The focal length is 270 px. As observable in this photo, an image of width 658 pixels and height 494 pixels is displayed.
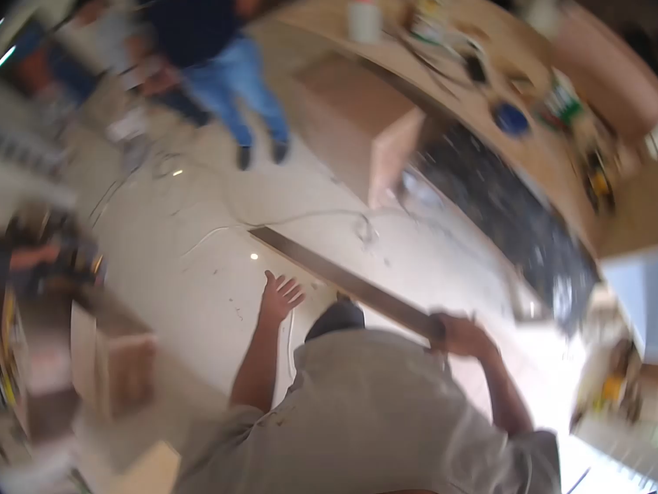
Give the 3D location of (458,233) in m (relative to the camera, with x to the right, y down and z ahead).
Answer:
(0.740, -0.082, 1.407)

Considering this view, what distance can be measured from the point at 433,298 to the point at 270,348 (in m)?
1.150

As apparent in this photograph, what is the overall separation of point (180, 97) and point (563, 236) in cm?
237.0

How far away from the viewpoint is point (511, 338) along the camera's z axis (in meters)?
1.313

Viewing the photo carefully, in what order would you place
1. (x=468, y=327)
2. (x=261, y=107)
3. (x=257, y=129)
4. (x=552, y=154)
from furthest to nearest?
1. (x=257, y=129)
2. (x=261, y=107)
3. (x=552, y=154)
4. (x=468, y=327)

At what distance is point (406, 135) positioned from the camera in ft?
3.063

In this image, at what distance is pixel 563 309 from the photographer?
88.2 cm

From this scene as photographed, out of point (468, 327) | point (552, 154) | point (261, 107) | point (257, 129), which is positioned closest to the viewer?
point (468, 327)

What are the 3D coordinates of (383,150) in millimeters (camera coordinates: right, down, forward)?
(196, -351, 921)

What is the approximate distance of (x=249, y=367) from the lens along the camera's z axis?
1.571 feet

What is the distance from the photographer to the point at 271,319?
590mm

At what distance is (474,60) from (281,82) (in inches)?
35.99

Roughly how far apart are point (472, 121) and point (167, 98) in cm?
183.9

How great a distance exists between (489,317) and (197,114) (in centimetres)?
233.8

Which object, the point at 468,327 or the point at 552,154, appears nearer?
the point at 468,327

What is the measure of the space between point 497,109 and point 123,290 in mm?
2431

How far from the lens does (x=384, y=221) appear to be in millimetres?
1526

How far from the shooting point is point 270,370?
494 mm

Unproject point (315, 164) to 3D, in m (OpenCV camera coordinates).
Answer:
(-0.083, -0.512, 1.617)

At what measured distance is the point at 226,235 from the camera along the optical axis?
5.124 feet

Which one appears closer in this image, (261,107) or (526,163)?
(526,163)

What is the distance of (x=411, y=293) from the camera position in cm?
145.2

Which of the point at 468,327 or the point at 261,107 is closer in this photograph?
the point at 468,327
